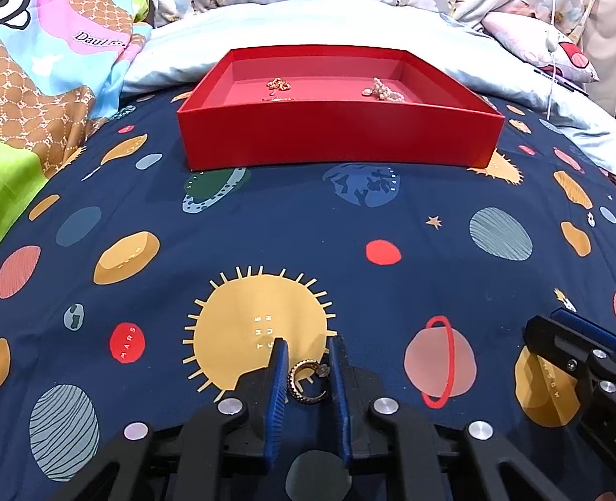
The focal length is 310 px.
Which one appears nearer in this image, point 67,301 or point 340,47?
point 67,301

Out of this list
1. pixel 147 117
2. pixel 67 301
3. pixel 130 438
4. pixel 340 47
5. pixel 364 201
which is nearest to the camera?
pixel 130 438

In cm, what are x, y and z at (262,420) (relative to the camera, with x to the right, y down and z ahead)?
(-1.2, 4.4, 7.3)

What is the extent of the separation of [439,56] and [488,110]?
0.947 ft

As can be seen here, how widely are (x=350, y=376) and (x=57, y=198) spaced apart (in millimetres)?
276

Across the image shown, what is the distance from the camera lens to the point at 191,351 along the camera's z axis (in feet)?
0.408

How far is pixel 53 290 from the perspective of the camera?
0.141m

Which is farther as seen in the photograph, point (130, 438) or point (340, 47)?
point (340, 47)

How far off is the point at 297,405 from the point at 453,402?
6.5 cm

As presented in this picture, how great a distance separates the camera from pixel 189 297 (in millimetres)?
143

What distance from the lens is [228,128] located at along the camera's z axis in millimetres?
194

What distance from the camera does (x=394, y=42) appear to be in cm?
46.1

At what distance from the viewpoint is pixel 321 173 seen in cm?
21.1

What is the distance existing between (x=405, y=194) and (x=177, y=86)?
0.375 meters

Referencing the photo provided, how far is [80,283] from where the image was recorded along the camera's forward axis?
0.478ft

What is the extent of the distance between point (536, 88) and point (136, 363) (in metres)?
0.648

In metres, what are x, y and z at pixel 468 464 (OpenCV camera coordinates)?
(0.038, 0.049, 0.053)

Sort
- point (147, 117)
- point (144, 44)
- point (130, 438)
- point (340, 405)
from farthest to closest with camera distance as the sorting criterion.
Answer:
point (144, 44) → point (147, 117) → point (340, 405) → point (130, 438)

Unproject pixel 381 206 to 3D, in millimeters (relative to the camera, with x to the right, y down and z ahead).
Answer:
(46, -28, 190)

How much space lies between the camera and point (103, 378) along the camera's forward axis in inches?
4.35

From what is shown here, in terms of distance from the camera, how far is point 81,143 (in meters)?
0.288

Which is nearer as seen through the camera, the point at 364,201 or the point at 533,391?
the point at 533,391

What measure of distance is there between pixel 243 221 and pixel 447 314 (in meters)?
0.123
